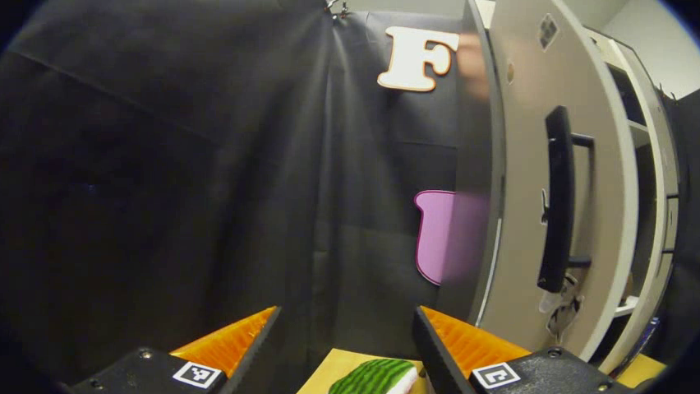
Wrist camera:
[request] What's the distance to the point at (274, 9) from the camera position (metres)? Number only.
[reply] 0.432
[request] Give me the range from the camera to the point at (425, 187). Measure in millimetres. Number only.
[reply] 679
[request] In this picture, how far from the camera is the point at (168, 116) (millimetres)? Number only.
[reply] 270
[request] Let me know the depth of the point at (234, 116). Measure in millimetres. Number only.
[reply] 396
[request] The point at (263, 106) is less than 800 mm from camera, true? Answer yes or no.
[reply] Yes.
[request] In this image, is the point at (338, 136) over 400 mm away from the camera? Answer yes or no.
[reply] Yes.
